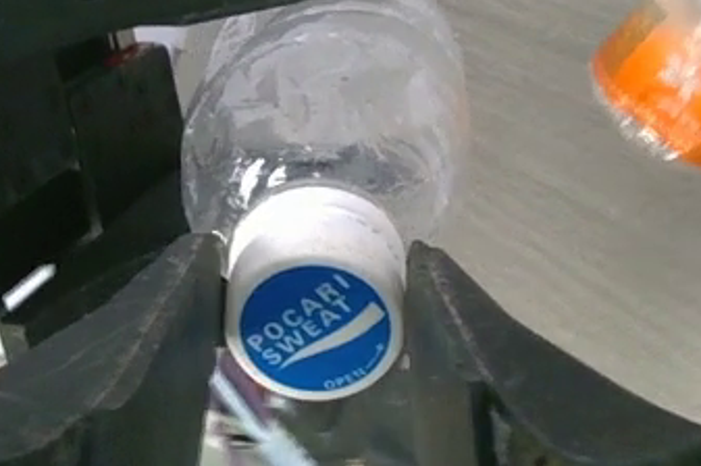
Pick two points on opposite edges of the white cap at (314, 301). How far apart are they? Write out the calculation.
Real size ≈ 3.5 cm
Opposite edges: (312, 400), (318, 186)
Size in the image = √((318 - 312)² + (400 - 186)²) = 214 px
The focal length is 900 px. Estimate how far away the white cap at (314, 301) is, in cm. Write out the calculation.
Depth = focal length · real size / size in the image = 900 · 3.5 / 214 = 14.7 cm
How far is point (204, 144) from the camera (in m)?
0.195
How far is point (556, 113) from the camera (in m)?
0.425
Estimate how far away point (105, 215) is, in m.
0.250
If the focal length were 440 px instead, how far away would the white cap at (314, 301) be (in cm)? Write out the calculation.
Depth = focal length · real size / size in the image = 440 · 3.5 / 214 = 7.2 cm
